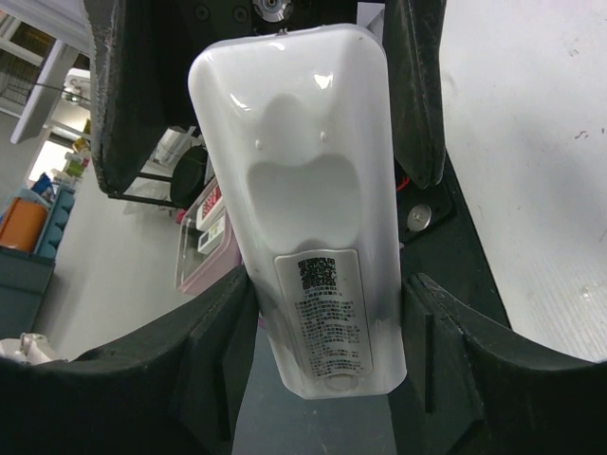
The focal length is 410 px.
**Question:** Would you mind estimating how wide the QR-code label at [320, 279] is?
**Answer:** 0.9 in.

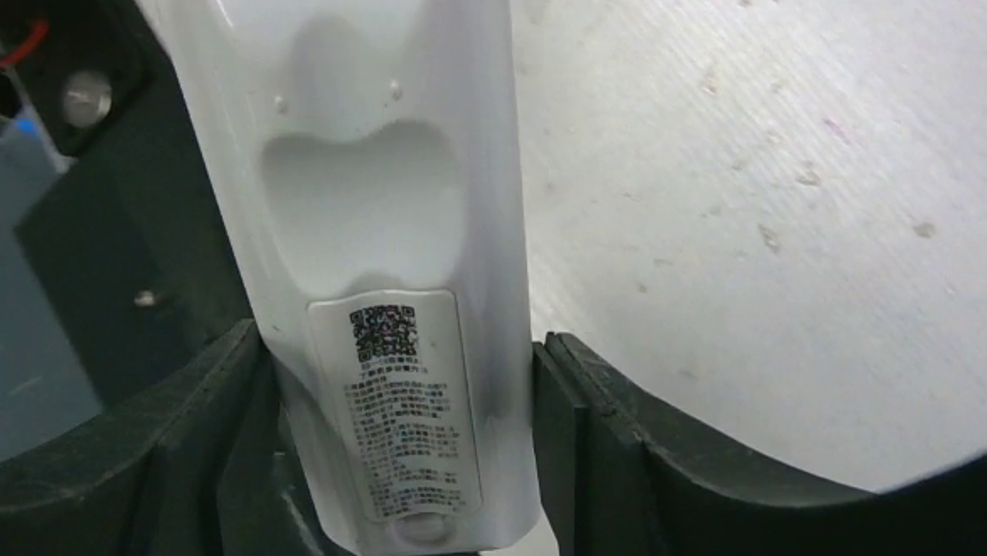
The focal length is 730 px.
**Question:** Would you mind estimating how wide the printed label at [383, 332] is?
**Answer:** 0.9 in.

